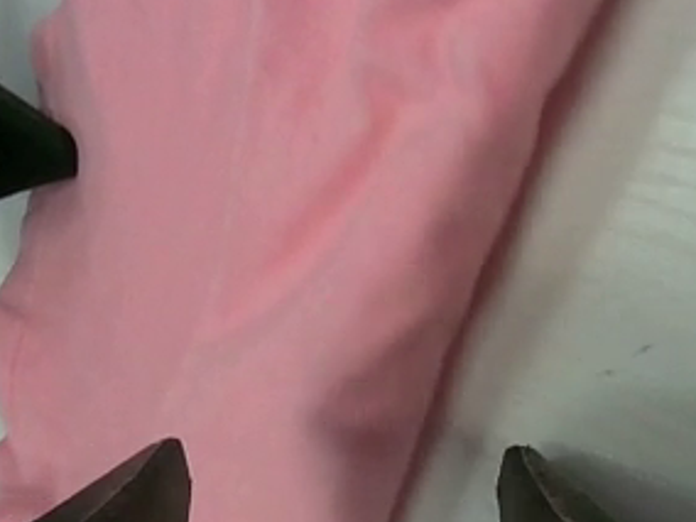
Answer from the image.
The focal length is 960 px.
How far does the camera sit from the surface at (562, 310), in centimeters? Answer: 14.0
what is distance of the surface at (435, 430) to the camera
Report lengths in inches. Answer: 6.4
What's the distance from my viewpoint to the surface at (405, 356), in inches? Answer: 6.2
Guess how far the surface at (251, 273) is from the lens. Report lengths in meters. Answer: 0.195
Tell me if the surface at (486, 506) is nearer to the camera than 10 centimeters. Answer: no
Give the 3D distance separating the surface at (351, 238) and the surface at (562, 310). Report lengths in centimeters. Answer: 3.9
